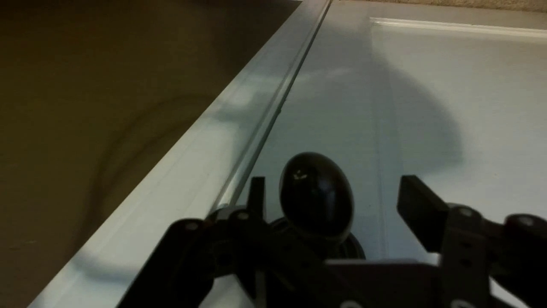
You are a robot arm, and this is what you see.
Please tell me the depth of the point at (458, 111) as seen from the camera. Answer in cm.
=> ~37.8 cm
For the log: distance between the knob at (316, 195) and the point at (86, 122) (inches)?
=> ~11.0 in
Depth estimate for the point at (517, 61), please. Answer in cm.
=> ~52.7 cm
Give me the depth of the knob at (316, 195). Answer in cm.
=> ~14.9 cm
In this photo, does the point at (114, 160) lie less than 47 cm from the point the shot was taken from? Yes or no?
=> yes
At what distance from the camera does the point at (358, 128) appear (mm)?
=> ~336 mm
